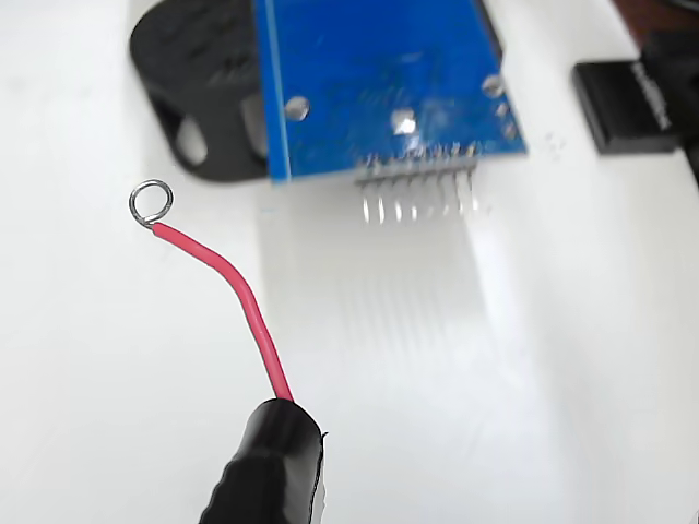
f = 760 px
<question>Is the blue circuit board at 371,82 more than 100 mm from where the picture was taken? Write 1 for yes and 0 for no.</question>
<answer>1</answer>
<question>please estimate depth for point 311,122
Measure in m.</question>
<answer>It's 0.26 m away.</answer>
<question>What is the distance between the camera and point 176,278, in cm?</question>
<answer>Looks like 32 cm.</answer>
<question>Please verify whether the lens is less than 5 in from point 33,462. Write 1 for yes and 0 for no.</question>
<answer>0</answer>
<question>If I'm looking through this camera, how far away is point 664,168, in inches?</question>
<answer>Close to 13 in.</answer>
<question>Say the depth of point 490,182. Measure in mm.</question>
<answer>I'd estimate 336 mm.</answer>
